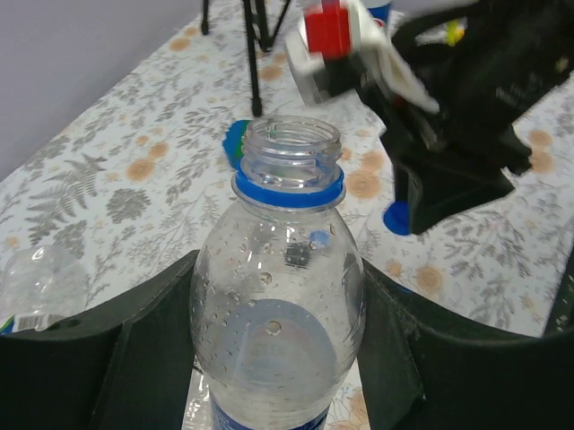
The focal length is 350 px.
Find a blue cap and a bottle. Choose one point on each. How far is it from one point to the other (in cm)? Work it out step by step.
Blue cap: pixel (395, 217), depth ≈ 28.5 cm
Bottle: pixel (278, 306), depth ≈ 9.9 cm
Offset across the image ≈ 9.8 cm
Depth offset = 28.5 − 9.9 = 18.6 cm
Total distance = √(offset across the image² + depth offset²) = √(9.8² + 18.6²) = 21.0 cm
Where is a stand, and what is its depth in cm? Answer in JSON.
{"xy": [252, 35], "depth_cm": 46.5}
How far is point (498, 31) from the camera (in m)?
0.169
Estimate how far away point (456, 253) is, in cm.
39.4
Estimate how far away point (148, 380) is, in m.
0.085
